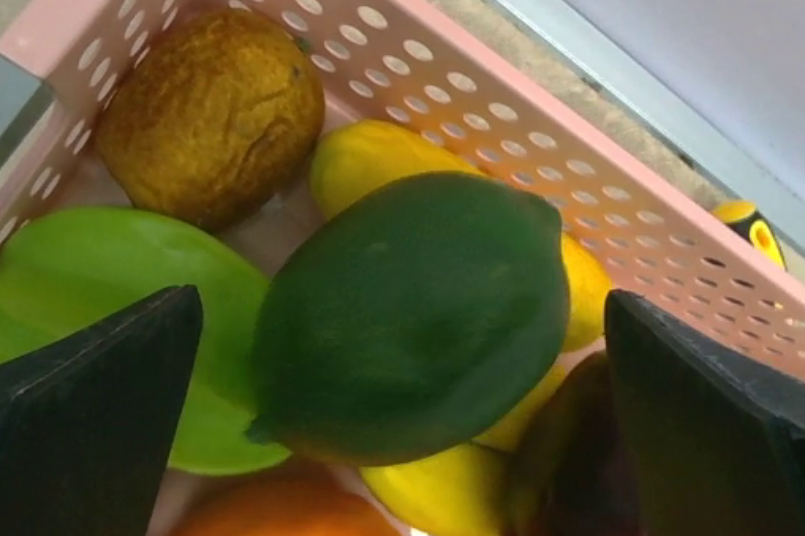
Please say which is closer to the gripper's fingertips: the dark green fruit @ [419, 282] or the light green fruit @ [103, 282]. the dark green fruit
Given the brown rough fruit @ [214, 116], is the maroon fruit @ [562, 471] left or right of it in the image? right
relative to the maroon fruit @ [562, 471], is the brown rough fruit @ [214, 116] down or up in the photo up
